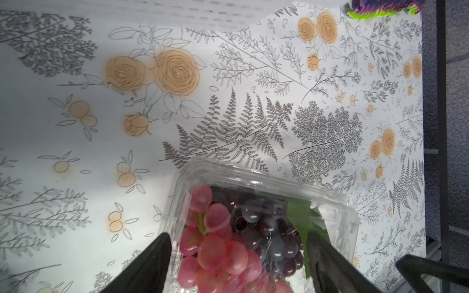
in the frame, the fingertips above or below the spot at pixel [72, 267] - above
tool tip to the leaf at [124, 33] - 7 inches
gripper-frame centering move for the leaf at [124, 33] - left by 4 inches, up by 4 inches
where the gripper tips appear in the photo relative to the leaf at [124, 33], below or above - below
